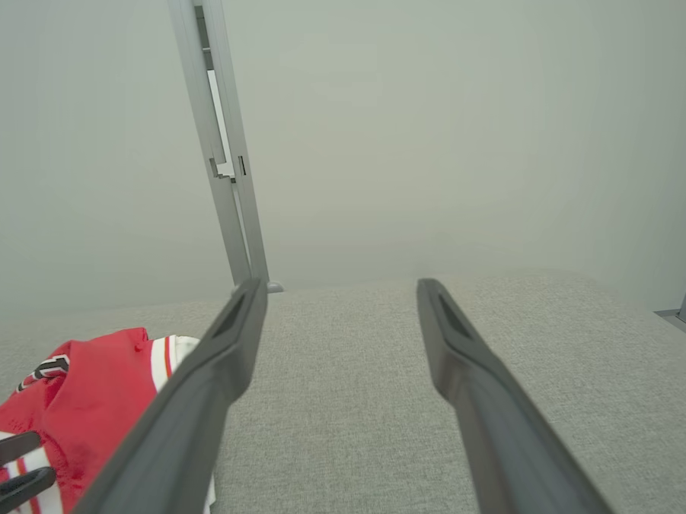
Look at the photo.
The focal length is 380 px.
does the spot at pixel [256, 506] exceed 100 millimeters in distance from the camera
Yes.
Which one is more distant from the lens: the spot at pixel [378, 61] or the spot at pixel [260, 446]?
The spot at pixel [378, 61].
Range to the spot at pixel [519, 303]?
411 millimeters.
please estimate depth for the spot at pixel [307, 464]
243 millimeters.
What's the range from the camera to the spot at pixel [415, 407]?
281 millimeters.
What is the distance between the camera and the spot at pixel [2, 331]?
434 millimeters.
